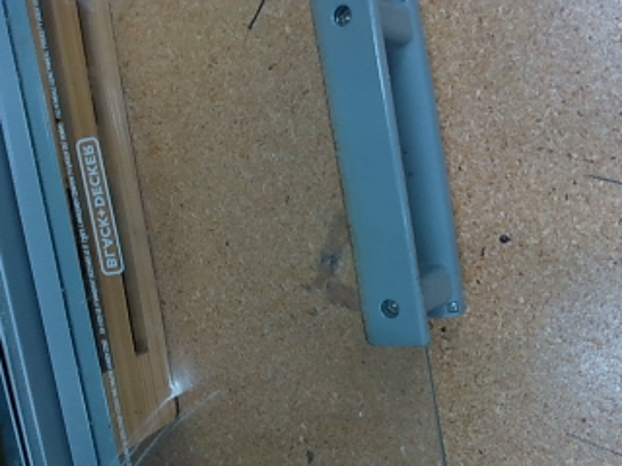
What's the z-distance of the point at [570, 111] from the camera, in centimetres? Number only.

22.9

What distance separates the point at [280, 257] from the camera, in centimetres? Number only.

29.5

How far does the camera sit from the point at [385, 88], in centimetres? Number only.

19.6

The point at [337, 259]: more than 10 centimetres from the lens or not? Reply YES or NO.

YES

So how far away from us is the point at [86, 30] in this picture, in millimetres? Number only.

303

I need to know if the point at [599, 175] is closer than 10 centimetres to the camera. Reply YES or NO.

NO

